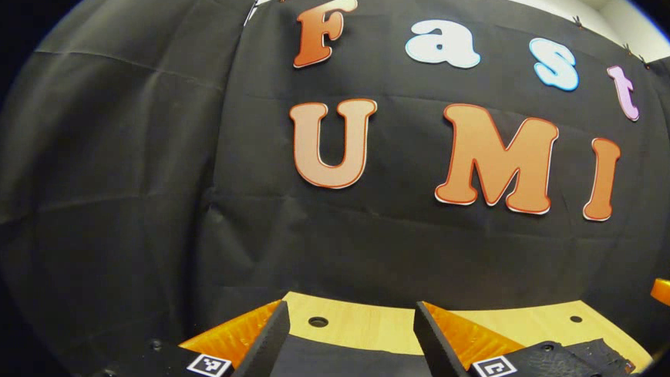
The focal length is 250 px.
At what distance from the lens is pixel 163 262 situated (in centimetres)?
69.4

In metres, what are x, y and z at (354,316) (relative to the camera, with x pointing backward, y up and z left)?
(-0.634, -0.426, -0.050)

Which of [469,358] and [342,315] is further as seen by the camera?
[342,315]

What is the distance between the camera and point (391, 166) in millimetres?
723

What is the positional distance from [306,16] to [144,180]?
92.2 centimetres

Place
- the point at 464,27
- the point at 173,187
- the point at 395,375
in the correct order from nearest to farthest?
the point at 395,375 → the point at 464,27 → the point at 173,187

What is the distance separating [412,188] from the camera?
69.8cm

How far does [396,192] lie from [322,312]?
46.9cm

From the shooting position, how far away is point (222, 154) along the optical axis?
3.002 feet

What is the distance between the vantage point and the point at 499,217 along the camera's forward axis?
0.572 metres

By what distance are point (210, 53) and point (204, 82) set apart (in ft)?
0.491

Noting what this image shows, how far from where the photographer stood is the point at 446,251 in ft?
2.182

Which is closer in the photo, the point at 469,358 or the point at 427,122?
the point at 469,358

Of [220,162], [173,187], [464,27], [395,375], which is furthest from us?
[220,162]

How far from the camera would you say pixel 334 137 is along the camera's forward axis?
79.8 cm

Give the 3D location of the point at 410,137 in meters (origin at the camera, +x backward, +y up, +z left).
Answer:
(-0.682, 0.171, -0.218)

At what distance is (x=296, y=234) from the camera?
2.989ft

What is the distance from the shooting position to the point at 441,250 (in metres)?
0.671

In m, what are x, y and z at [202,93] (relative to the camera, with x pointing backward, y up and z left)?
(-0.796, 0.421, 0.520)

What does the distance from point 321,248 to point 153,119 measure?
0.798m

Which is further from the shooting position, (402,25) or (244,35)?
(244,35)

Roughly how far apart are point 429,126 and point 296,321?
72.6 cm

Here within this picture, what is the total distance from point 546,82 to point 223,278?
1409 millimetres
